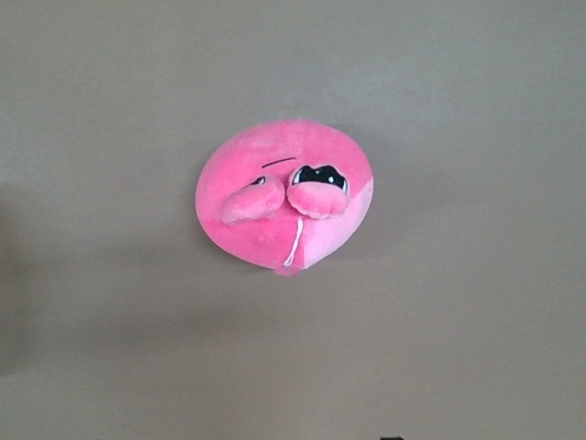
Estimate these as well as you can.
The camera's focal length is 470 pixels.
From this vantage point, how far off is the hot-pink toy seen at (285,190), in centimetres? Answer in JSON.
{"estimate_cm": 43.0}

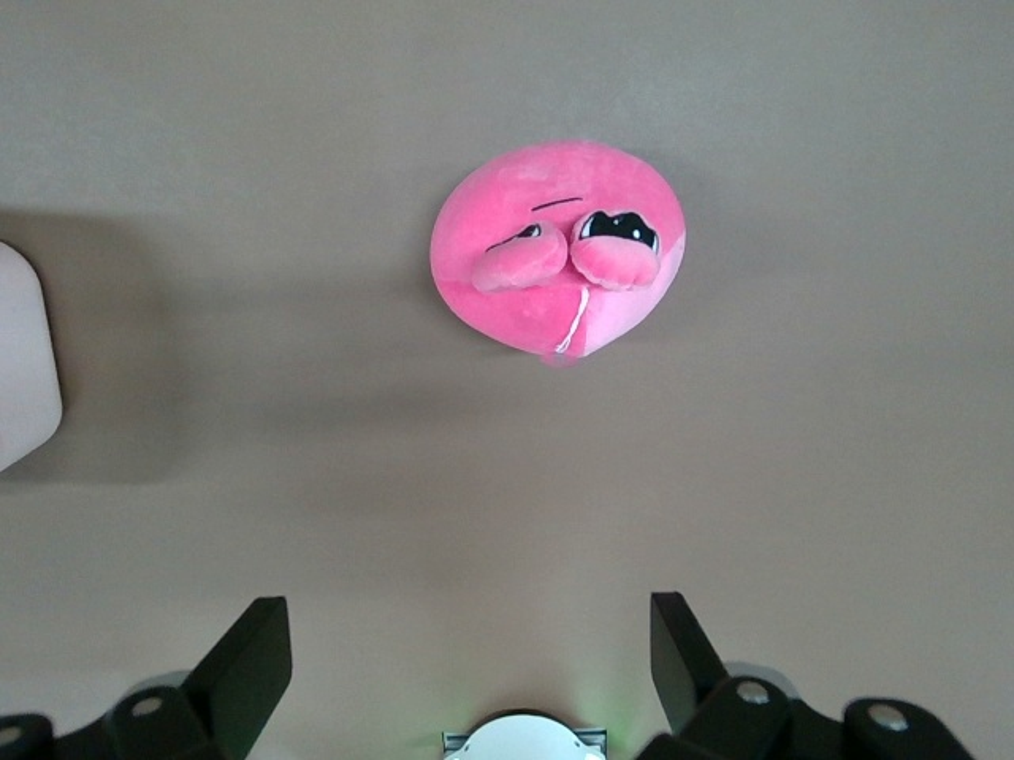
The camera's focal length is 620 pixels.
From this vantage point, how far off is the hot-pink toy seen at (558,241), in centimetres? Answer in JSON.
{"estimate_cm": 35.7}

